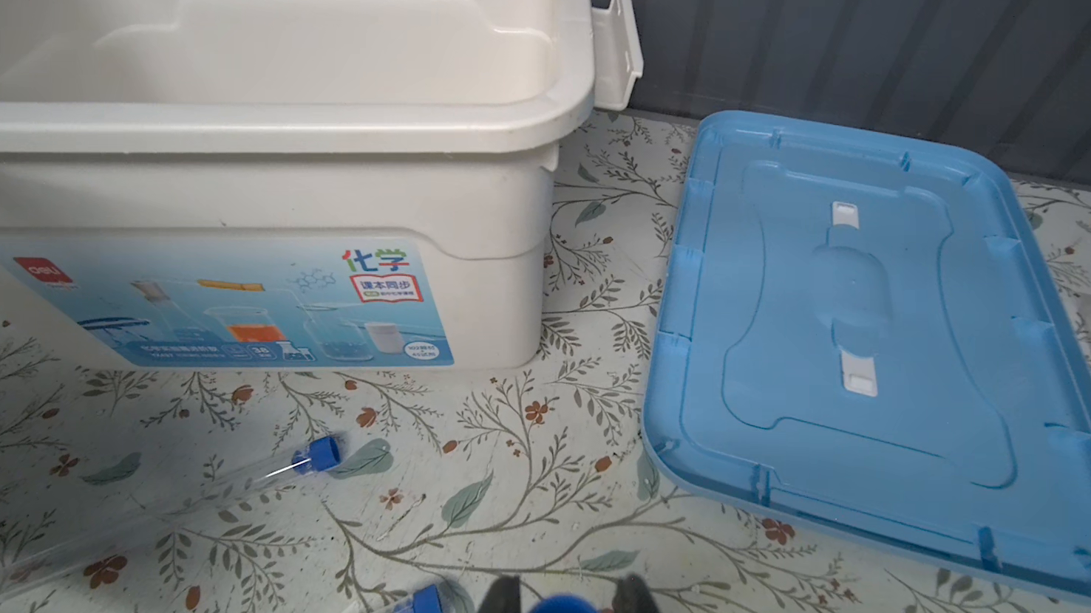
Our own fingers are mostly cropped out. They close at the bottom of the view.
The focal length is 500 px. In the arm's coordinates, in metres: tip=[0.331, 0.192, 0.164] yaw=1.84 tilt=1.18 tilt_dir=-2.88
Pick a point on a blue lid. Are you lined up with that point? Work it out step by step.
Blue lid: pixel (870, 394)
Going straight down, the gripper lands at: (564, 603)
Offset right in the picture ~ 0.180 m
Offset up in the picture ~ 0.132 m
Picture right, in the arm's axes = (cos(yaw), sin(yaw)) = (cos(1.84), sin(1.84)) = (-0.266, 0.964)
Picture up, in the arm's axes = (-sin(yaw), cos(yaw)) = (-0.964, -0.266)
Move = offset right * picture right + offset up * picture up = 0.180 * (-0.266, 0.964) + 0.132 * (-0.964, -0.266) = (-0.175, 0.138) m
Target = tip + move = (0.331, 0.192) + (-0.175, 0.138) = (0.156, 0.330) m
Distance to move = sqrt((-0.175)**2 + 0.138**2) = 0.223 m
Lined up (within 0.02 m)? 0.223 >= 0.02, so no
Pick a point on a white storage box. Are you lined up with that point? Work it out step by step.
White storage box: pixel (101, 123)
Going straight down, the gripper lands at: (564, 603)
Offset right in the picture ~ -0.141 m
Offset up in the picture ~ 0.118 m
Picture right, in the arm's axes = (cos(yaw), sin(yaw)) = (cos(1.84), sin(1.84)) = (-0.266, 0.964)
Picture up, in the arm's axes = (-sin(yaw), cos(yaw)) = (-0.964, -0.266)
Move = offset right * picture right + offset up * picture up = -0.141 * (-0.266, 0.964) + 0.118 * (-0.964, -0.266) = (-0.076, -0.167) m
Target = tip + move = (0.331, 0.192) + (-0.076, -0.167) = (0.255, 0.025) m
Distance to move = sqrt((-0.076)**2 + (-0.167)**2) = 0.183 m
Lined up (within 0.02 m)? 0.183 >= 0.02, so no
